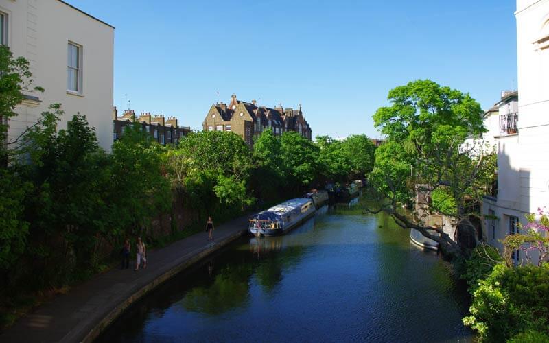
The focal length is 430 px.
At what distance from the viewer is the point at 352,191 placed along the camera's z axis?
67.2m

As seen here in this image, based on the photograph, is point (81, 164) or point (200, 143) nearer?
point (81, 164)

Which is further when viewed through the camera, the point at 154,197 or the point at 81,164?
the point at 154,197

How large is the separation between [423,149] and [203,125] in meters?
49.8

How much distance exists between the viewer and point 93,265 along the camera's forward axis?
16781 mm

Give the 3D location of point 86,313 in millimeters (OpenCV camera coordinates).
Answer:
(-5565, 4207, 12633)

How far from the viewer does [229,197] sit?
30234mm

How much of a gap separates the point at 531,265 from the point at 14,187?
1328 centimetres

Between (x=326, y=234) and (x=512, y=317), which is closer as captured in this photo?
(x=512, y=317)

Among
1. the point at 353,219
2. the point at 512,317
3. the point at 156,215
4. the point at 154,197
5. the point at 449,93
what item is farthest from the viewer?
the point at 353,219

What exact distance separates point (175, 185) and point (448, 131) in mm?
18634

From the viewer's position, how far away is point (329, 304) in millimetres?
16109

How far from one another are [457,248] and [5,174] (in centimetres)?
1639

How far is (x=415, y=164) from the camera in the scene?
29531 mm

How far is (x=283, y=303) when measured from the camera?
16297 millimetres

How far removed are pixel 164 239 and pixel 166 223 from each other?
1.23 metres

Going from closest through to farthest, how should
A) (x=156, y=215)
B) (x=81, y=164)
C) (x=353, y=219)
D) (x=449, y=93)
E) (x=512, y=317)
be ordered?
(x=512, y=317) → (x=81, y=164) → (x=156, y=215) → (x=449, y=93) → (x=353, y=219)

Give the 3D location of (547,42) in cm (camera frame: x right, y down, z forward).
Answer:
(864, -407, 1354)

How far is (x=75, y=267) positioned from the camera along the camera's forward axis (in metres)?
15.7

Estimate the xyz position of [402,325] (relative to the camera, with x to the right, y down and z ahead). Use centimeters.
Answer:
(423, 509, 1413)

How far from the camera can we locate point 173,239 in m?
25.5

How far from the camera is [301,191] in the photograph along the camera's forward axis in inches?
2314

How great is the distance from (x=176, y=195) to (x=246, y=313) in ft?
44.8
